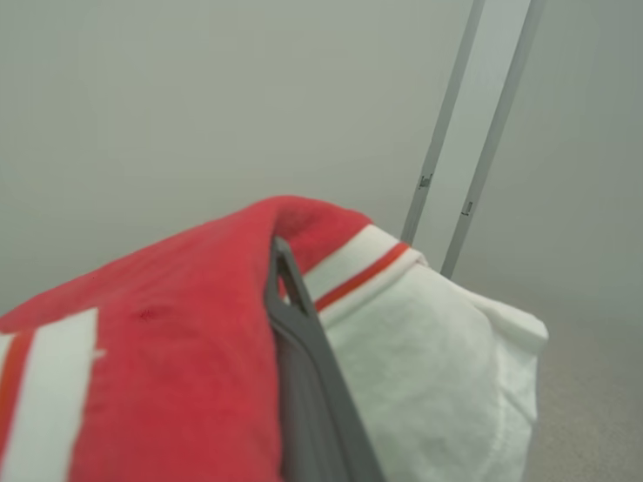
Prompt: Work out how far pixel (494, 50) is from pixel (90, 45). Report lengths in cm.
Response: Best guess: 79.4 cm.

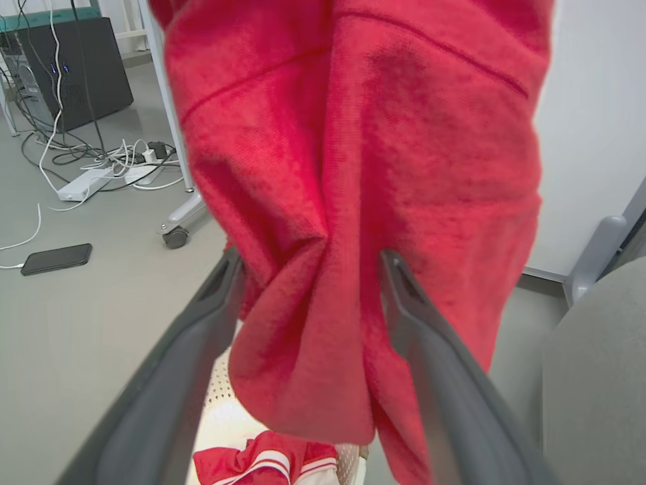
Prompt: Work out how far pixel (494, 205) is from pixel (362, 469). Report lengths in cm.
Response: Best guess: 34.3 cm.

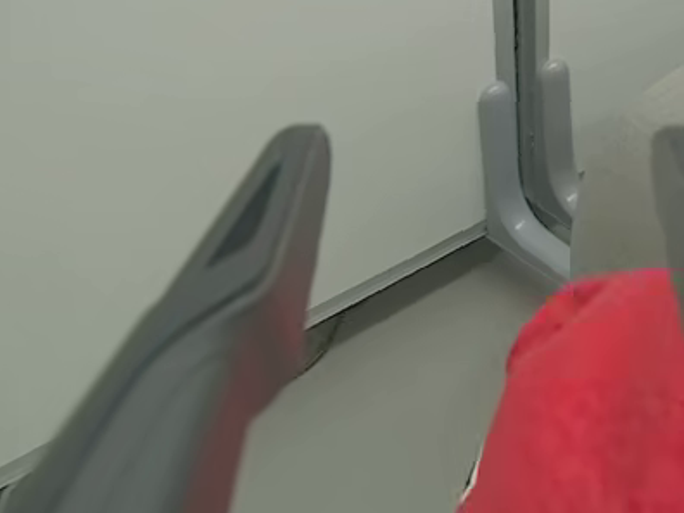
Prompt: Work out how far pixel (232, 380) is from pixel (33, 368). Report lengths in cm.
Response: Best guess: 70.2 cm.

